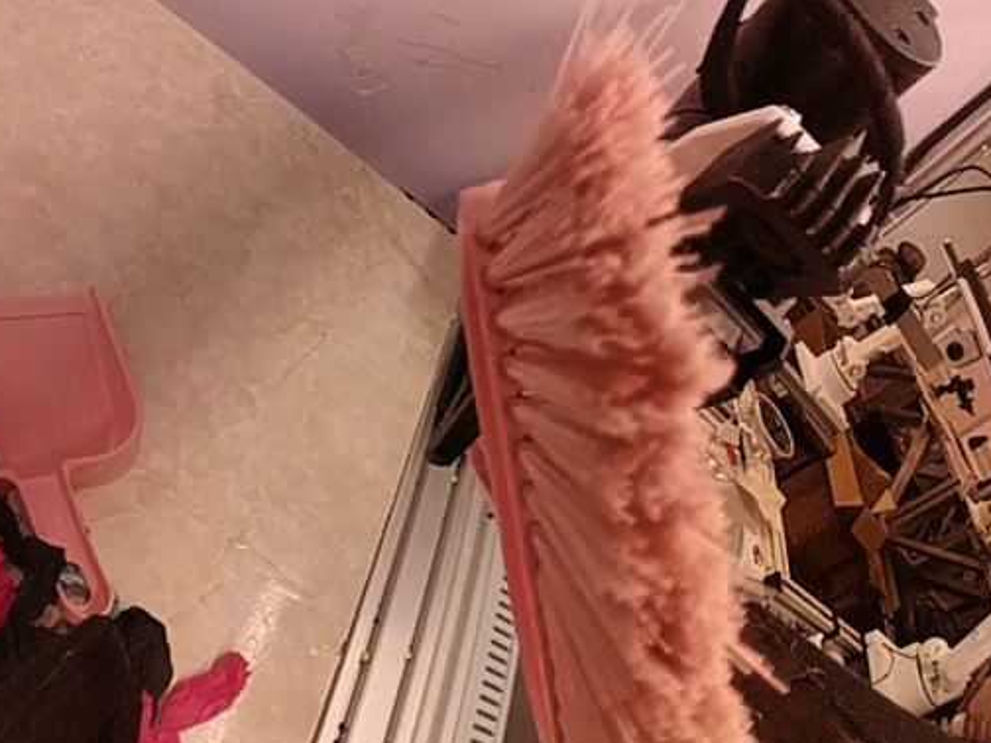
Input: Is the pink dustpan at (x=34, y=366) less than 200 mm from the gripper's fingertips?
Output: no
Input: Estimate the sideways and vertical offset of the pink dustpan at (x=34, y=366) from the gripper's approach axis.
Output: 215 mm left; 94 mm down
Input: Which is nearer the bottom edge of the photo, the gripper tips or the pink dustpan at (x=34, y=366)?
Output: the gripper tips
